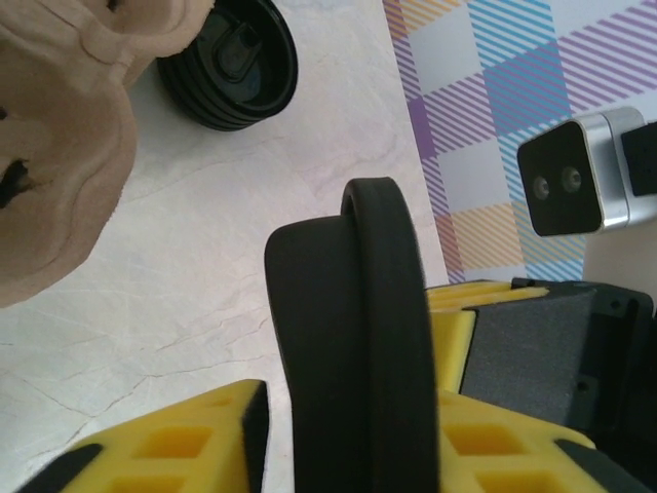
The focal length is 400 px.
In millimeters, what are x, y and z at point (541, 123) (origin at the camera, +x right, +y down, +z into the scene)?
(270, -153, 494)

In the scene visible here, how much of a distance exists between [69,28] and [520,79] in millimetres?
505

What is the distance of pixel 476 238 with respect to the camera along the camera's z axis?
0.583 metres

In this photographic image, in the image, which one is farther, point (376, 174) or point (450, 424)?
point (376, 174)

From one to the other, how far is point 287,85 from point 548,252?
41.6 cm

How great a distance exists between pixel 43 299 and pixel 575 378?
24.7cm

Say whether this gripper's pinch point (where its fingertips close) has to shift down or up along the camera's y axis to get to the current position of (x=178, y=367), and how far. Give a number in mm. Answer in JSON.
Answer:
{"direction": "down", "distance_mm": 44}

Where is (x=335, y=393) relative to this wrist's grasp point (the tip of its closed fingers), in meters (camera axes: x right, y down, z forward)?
(0.001, -0.012, -0.030)

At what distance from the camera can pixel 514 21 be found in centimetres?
48.4

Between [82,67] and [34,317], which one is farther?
[34,317]

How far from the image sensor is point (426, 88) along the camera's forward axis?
576mm

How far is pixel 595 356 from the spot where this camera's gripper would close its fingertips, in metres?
0.086

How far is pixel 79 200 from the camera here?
0.146 m

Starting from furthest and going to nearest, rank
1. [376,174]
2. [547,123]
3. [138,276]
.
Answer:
[547,123]
[376,174]
[138,276]

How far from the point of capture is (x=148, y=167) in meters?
0.267

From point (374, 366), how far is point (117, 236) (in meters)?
0.236

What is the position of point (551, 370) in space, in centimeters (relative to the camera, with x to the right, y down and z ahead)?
(6.4, 3.4, 11.1)

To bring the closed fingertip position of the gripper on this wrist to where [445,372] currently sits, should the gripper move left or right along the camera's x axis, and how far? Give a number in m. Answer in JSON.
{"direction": "right", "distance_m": 0.032}

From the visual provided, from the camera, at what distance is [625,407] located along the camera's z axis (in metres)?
0.116

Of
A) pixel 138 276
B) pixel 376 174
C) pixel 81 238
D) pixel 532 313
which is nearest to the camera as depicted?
pixel 532 313

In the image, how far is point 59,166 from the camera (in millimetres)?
155

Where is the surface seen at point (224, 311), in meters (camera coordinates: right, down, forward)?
(-0.072, 0.047, 0.296)

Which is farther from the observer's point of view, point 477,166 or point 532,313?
point 477,166

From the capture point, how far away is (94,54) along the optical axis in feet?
0.500

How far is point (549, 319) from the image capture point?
11.2 cm

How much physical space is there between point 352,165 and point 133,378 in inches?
11.17

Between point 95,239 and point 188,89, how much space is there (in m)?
0.147
